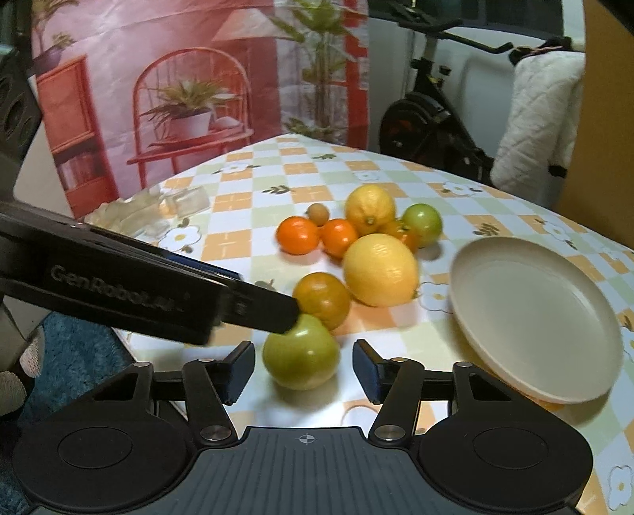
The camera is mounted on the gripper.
Input: Suppose a robot must pull the plate at (535, 319), not push it, so it lines up with the image centre. Which side of the plate at (535, 319) should the gripper hold, right or left?
Output: left
Input: To keep the part of the plate at (535, 319) in the shot while discarding one half, left or right, which half goes?
Output: left
